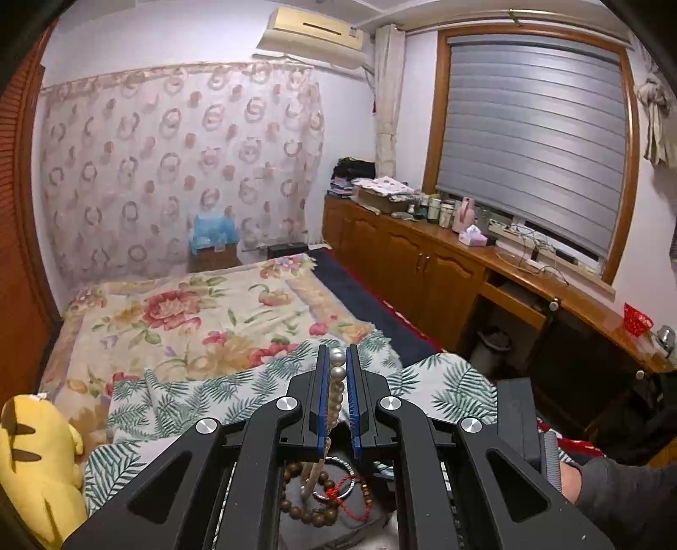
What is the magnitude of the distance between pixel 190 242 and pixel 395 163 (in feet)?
5.820

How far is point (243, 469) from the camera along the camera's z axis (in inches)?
1.93

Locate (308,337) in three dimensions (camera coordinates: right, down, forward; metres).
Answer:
(-0.106, 0.174, 0.906)

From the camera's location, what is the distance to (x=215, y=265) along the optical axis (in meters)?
1.660

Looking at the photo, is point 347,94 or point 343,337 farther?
point 347,94

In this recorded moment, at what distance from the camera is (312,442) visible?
0.215ft

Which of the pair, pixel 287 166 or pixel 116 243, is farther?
pixel 287 166

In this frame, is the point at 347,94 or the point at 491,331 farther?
the point at 347,94

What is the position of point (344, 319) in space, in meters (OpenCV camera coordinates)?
(0.025, 0.124, 1.034)

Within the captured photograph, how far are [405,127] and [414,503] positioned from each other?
7.591 feet

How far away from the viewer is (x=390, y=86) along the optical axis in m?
1.650

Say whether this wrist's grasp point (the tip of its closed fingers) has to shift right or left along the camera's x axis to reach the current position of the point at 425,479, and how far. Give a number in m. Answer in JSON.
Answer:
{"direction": "right", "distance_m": 0.020}

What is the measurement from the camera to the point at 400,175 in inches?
78.99

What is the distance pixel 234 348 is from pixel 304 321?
0.980 ft

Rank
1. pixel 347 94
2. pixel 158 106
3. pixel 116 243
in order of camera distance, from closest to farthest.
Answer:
pixel 158 106 → pixel 116 243 → pixel 347 94

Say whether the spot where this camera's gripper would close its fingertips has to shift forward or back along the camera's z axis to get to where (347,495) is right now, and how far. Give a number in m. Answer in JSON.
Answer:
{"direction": "forward", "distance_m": 0.103}

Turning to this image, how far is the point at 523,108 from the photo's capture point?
1045 millimetres

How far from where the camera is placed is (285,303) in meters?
1.086

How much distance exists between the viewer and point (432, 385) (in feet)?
1.336

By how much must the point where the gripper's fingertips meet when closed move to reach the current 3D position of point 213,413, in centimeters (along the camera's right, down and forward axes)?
(-32.0, 28.7, 42.4)

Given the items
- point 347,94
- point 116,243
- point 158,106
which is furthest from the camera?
point 347,94

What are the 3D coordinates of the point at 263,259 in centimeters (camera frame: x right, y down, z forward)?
(-62.2, -23.9, 211.2)

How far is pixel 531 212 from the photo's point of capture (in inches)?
49.50

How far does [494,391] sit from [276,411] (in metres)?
0.473

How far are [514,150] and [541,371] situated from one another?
136.8 centimetres

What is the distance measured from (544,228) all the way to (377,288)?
126.4 centimetres

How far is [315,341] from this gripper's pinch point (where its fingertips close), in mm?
705
